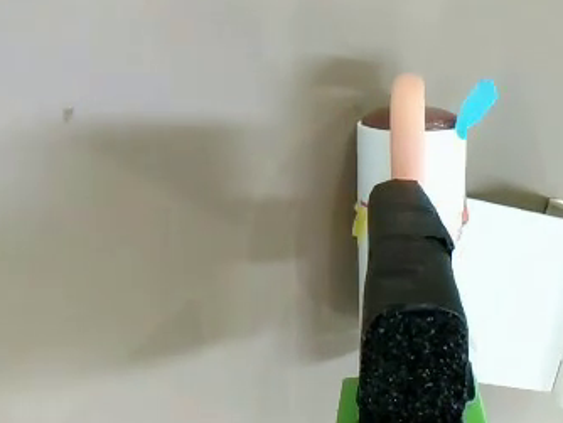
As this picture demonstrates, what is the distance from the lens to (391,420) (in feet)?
0.34

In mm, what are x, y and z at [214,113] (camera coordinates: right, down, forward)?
(-23, -33, 208)

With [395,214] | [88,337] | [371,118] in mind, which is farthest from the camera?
[371,118]

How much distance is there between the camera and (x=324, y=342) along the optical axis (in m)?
0.28

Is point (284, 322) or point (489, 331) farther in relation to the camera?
point (489, 331)

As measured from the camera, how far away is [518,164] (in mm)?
355

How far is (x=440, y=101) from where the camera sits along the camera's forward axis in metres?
0.29

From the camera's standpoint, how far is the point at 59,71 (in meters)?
0.17

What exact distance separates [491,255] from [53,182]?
0.779 ft

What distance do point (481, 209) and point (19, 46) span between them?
0.25 meters

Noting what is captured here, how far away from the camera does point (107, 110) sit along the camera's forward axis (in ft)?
0.59

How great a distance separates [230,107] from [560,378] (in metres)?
0.25

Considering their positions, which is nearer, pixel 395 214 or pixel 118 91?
pixel 395 214

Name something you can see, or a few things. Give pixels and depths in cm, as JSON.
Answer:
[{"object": "roller", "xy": [412, 162], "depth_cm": 19.1}]

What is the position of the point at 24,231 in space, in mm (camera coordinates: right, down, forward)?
(-77, 6, 174)

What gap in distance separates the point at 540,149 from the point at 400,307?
0.31 m

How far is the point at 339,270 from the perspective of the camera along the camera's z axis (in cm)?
27.0

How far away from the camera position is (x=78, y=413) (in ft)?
0.66
